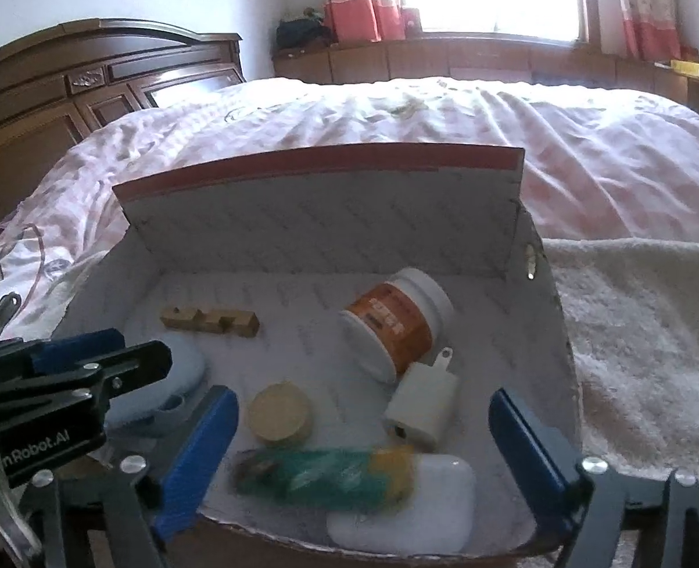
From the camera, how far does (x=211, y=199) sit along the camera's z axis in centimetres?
21.2

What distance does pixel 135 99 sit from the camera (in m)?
0.997

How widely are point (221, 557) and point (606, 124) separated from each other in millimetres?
545

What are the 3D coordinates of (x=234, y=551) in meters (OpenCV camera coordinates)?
(-0.052, 0.118, 0.119)

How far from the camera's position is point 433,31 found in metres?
2.066

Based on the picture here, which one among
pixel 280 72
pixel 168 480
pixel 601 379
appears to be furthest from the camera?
pixel 280 72

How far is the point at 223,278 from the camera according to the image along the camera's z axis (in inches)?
10.04

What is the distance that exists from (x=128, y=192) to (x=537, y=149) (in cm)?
38.0

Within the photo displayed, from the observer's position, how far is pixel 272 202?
206mm

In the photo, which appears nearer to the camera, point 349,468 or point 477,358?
point 349,468

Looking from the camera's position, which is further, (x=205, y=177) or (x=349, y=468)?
(x=205, y=177)

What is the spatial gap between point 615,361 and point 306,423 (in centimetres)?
16.3

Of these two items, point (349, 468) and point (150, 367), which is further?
point (150, 367)

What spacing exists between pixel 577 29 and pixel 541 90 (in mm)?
1845

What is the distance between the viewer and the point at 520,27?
74.37 inches

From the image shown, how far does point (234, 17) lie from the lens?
5.100 feet

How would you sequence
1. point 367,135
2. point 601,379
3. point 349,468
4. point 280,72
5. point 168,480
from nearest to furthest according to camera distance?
point 168,480 < point 349,468 < point 601,379 < point 367,135 < point 280,72

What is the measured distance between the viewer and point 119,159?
56.5 cm

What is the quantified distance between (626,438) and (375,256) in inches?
6.95

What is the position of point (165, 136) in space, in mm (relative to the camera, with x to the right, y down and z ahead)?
(-400, -321, 651)

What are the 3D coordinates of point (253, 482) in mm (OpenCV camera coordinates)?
(-39, 79, 123)

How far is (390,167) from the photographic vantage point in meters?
0.172

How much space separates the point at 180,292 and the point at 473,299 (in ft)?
0.686
